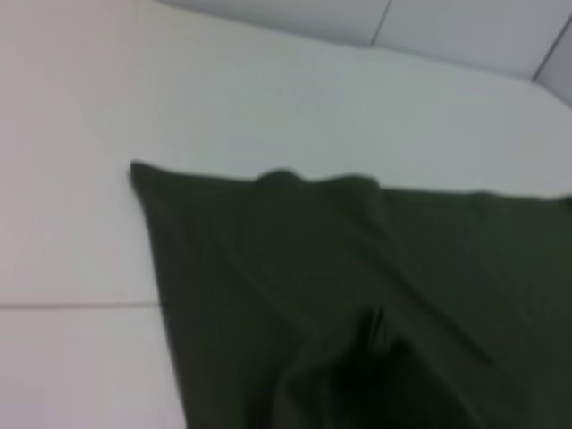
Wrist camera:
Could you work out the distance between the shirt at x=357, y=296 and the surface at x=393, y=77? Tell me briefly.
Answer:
Best guess: 53.4 cm.
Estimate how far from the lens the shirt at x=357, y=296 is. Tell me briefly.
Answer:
It's about 38.8 cm away.
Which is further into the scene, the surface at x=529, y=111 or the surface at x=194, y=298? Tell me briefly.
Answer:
The surface at x=529, y=111 is further away.
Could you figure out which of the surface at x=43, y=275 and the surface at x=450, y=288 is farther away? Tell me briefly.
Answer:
My answer is the surface at x=450, y=288.
